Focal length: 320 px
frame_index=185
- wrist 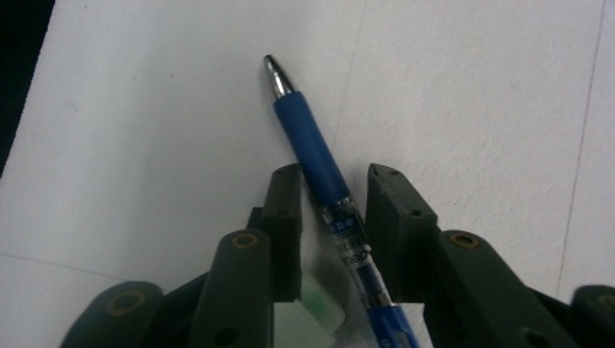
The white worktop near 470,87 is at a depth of 12cm.
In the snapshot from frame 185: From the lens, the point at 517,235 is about 11cm away.
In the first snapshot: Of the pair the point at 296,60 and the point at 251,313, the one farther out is the point at 296,60.
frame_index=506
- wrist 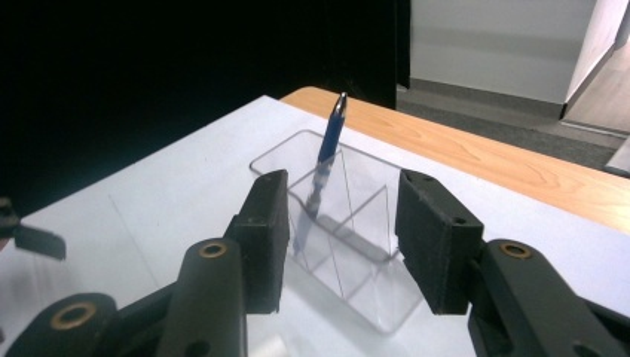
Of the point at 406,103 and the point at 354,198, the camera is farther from the point at 406,103.
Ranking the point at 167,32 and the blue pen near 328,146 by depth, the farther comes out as the point at 167,32.
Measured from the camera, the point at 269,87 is 135cm away.
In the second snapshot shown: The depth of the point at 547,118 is 144cm.
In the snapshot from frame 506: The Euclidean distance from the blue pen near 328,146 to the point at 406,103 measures 169cm.
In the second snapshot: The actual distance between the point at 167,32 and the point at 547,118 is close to 159cm.
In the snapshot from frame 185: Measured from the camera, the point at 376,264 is 8cm away.
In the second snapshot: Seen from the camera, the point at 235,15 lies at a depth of 114cm.
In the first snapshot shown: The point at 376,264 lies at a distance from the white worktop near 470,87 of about 8cm.
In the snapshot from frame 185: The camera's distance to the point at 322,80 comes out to 11cm.
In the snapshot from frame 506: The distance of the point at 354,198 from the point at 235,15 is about 110cm.
